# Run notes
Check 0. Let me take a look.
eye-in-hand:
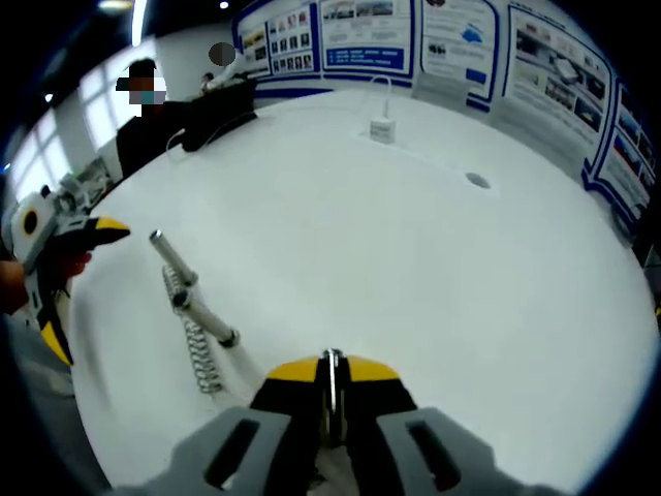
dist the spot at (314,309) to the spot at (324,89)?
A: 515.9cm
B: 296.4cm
B

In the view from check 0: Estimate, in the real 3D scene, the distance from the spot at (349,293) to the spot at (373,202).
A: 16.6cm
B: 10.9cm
B

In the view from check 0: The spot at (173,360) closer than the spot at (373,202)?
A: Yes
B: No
A

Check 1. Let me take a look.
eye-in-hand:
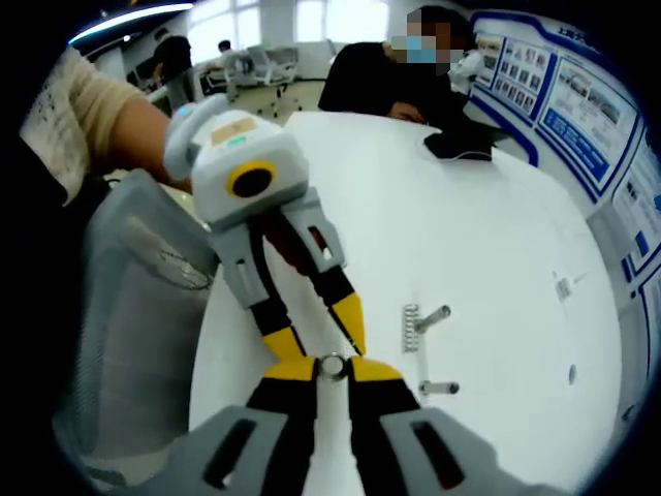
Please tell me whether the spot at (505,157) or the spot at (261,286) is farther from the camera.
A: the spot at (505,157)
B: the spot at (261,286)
A

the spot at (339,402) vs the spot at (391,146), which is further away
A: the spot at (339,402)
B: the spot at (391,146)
B

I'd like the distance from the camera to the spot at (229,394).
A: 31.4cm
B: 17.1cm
B

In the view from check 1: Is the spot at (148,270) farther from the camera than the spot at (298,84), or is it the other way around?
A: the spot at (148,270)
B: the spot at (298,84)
B

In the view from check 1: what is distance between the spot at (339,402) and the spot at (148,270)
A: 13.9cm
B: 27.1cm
B

